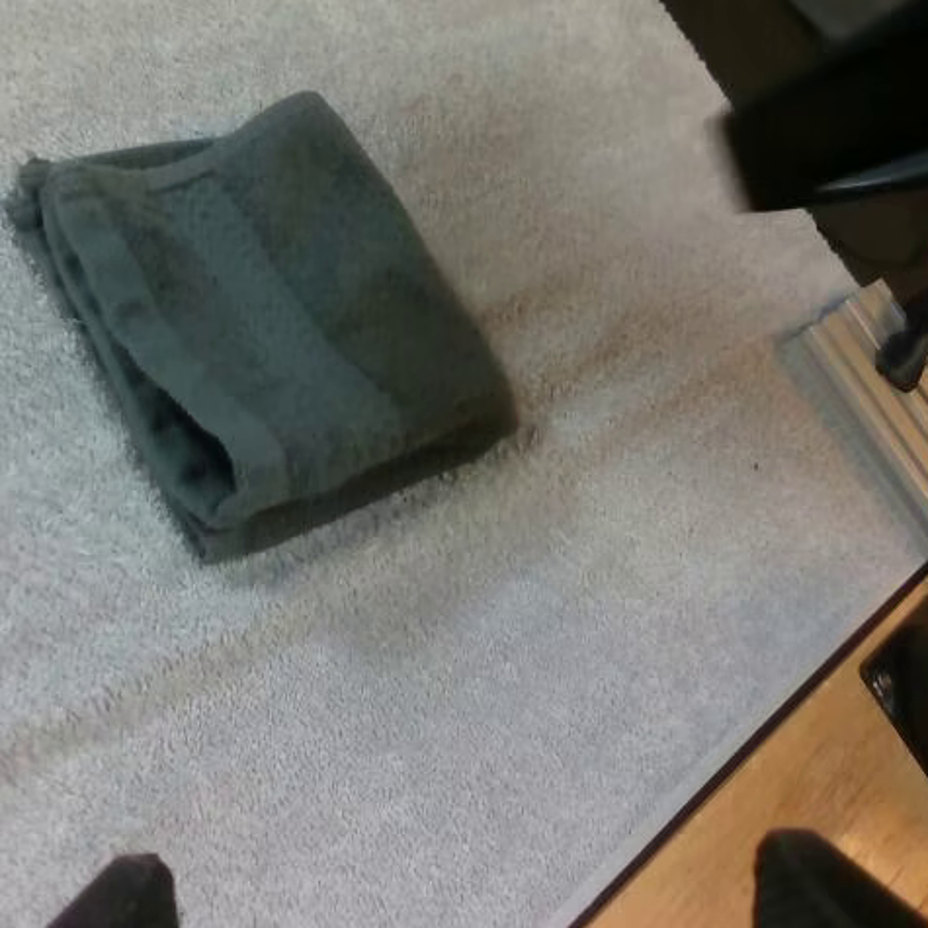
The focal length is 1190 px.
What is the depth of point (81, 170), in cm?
39.7
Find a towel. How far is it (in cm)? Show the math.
Pixel: (297, 366)
Endpoints: (170, 143), (370, 501)
Size in the image = √((370 − 170)² + (501 − 143)²) = 410 px
Actual size ≈ 14.6 cm
Depth = focal length × actual size ÷ size in the image = 1190 × 14.6 ÷ 410 = 42.4 cm
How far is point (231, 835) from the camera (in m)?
0.34
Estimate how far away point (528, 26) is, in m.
0.57
